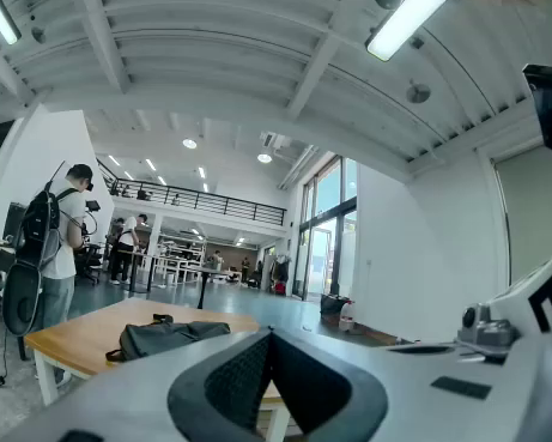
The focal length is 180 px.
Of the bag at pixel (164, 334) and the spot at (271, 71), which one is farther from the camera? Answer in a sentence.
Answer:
For the spot at (271, 71) versus the bag at pixel (164, 334), the deeper object is the spot at (271, 71).
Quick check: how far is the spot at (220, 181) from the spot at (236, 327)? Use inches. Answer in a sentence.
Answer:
In the real scene, the spot at (220, 181) and the spot at (236, 327) are separated by 249.8 in, point to point.
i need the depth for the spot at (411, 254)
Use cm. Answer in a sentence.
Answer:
Looking through the camera, the spot at (411, 254) is about 216.1 cm away.
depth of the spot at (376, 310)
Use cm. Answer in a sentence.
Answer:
The estimated depth of the spot at (376, 310) from the camera is 242.0 cm.
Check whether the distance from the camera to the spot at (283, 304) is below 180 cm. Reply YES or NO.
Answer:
NO
